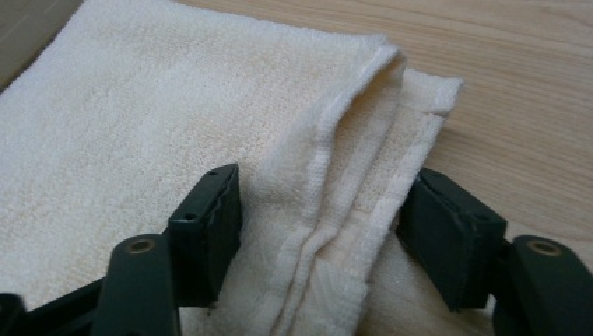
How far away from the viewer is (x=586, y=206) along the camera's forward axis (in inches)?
3.67

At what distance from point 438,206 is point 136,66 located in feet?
0.366

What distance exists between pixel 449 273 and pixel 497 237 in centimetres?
1.4

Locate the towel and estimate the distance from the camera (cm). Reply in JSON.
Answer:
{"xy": [350, 175], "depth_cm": 8.4}

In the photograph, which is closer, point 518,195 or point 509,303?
point 509,303

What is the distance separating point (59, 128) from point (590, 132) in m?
0.183

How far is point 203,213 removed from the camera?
0.220ft

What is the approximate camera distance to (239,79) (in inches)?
3.79

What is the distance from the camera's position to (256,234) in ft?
0.277

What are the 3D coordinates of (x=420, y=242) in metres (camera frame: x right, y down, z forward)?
(0.034, 0.020, 0.082)

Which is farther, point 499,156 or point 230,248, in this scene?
point 499,156

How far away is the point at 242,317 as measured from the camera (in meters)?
0.076

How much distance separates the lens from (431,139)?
8.5 centimetres

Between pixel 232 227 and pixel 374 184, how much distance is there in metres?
0.040

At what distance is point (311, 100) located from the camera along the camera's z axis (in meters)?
0.086

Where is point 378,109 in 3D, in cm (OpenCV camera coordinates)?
(2.4, -1.7, 8.6)

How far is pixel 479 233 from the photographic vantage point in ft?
0.205

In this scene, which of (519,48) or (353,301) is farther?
(519,48)
